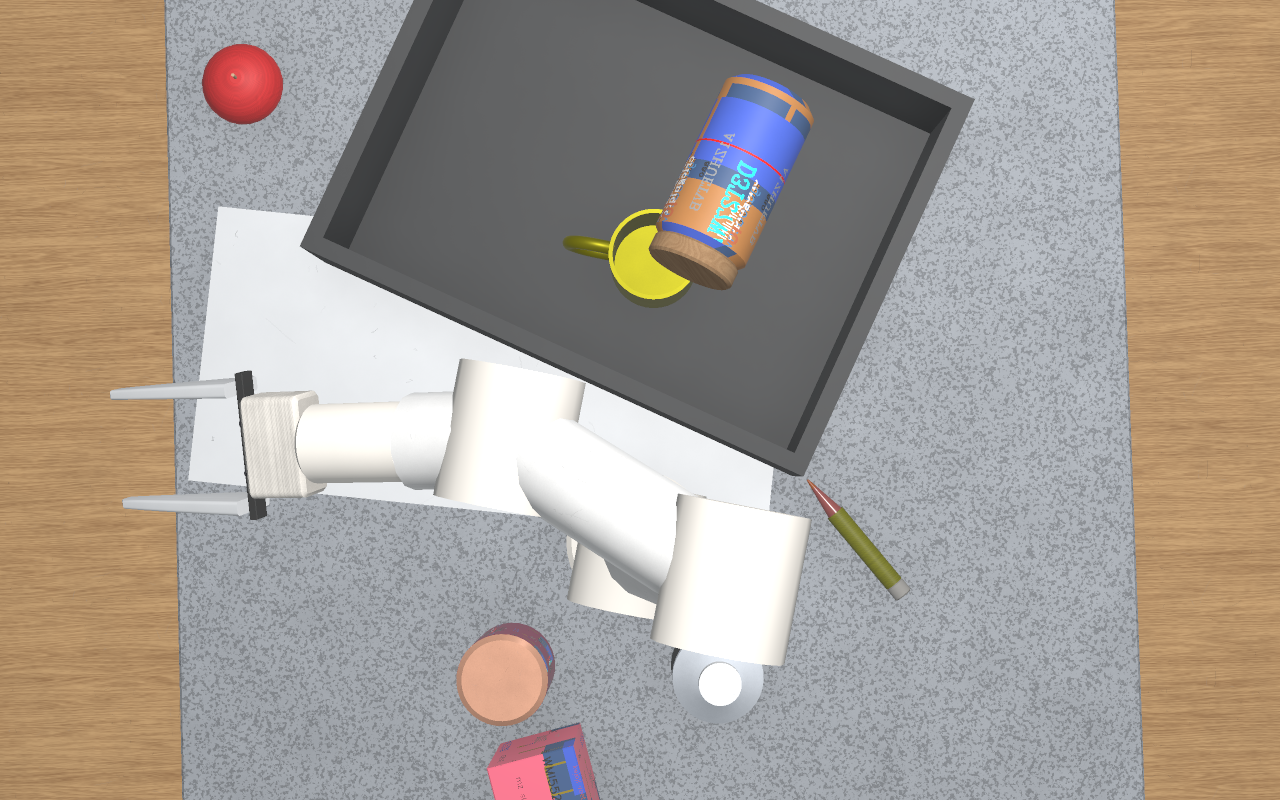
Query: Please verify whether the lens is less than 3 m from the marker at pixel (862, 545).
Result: Yes.
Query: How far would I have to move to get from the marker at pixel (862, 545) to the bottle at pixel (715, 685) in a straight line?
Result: ~0.21 m.
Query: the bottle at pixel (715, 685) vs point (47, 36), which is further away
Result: Point (47, 36).
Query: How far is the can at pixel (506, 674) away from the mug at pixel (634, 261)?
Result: ~0.34 m.
